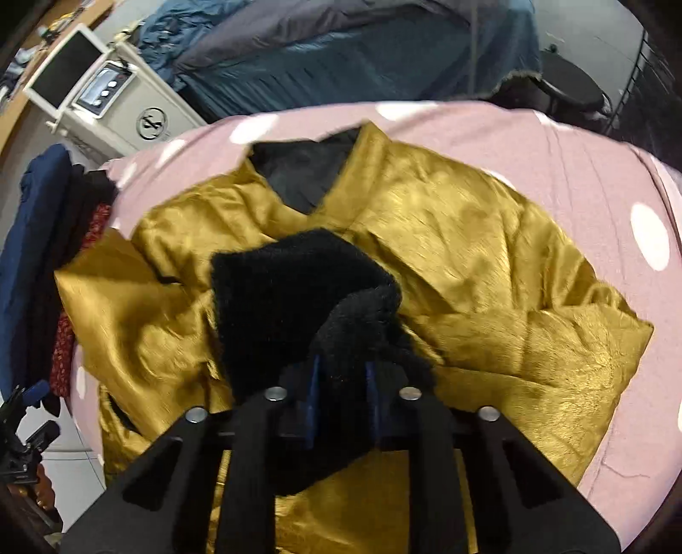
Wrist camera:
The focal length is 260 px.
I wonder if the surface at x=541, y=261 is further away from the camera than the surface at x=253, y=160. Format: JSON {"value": false}
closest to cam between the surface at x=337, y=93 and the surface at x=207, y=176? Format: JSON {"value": "surface at x=207, y=176"}
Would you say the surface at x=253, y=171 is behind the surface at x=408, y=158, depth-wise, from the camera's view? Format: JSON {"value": true}
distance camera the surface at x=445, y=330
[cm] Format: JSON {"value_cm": 14.5}
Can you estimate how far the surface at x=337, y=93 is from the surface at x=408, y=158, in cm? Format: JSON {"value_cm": 79.0}
